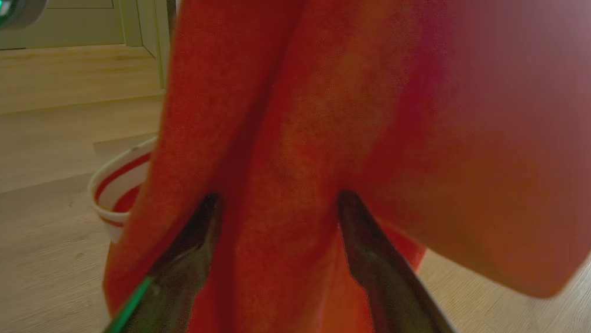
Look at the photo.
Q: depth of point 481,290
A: I'd say 746 mm.
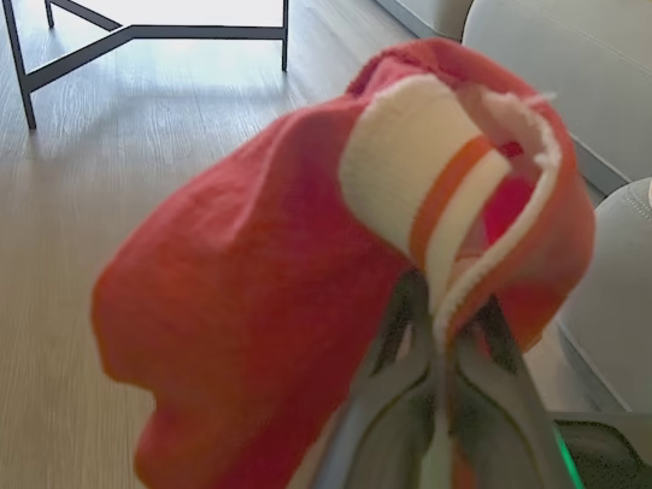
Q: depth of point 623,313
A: I'd say 666 mm.
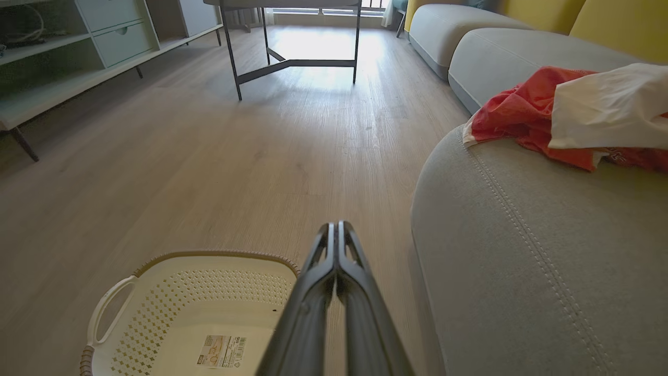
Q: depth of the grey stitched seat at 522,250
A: I'd say 257 mm.
